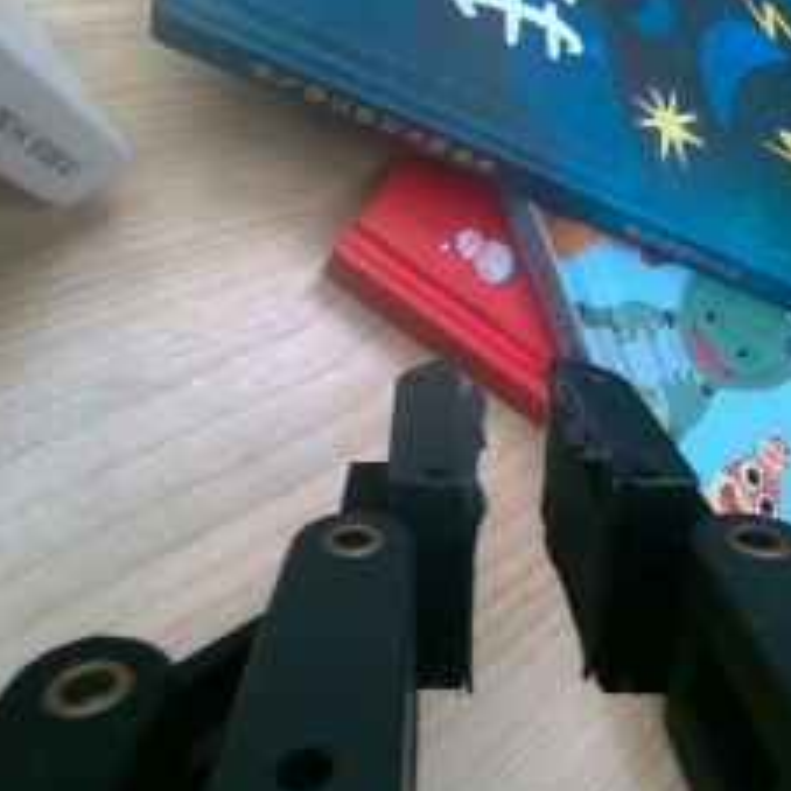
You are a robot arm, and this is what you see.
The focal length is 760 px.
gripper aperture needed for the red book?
3.0 cm
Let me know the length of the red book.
4.4 cm
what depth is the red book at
15.0 cm
